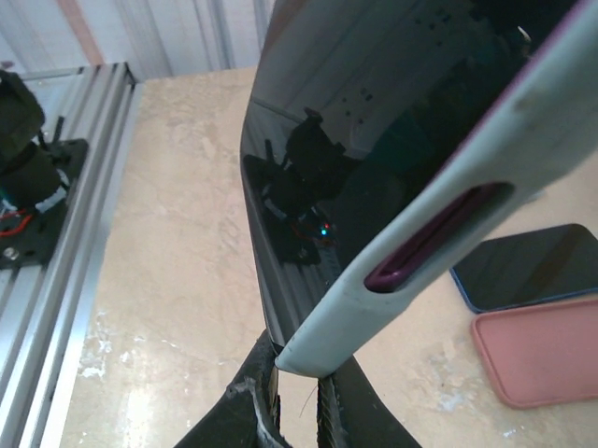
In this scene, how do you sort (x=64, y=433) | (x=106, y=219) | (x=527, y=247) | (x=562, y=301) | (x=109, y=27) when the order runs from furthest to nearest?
(x=109, y=27), (x=106, y=219), (x=527, y=247), (x=562, y=301), (x=64, y=433)

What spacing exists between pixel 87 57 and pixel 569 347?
2.556 ft

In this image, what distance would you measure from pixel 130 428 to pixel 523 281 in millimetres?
357

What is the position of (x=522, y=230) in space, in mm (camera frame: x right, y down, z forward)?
(233, 9, 377)

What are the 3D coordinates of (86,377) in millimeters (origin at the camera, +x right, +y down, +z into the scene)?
(-179, 133, 310)

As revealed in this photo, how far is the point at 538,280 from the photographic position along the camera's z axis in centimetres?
33.3

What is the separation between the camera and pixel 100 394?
0.302m

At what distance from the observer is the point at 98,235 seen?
40.8 centimetres

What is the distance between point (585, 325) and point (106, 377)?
16.07 inches

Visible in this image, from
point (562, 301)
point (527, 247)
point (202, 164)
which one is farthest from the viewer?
point (202, 164)

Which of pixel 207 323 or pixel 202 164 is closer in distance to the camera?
pixel 207 323

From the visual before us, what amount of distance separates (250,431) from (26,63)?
0.791 meters

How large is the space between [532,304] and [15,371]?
0.456 meters

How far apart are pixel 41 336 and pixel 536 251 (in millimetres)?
477

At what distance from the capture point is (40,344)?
0.337m

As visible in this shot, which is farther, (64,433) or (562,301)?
(562,301)

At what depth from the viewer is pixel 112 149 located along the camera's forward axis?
517 millimetres

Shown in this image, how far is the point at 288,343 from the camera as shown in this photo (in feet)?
0.249

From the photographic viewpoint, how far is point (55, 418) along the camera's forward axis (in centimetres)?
29.5

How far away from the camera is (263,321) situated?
1.089ft

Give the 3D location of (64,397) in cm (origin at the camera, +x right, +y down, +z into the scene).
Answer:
(-19.4, 14.7, 30.5)

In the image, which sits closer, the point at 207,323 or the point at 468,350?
the point at 468,350

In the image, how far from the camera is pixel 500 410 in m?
0.277
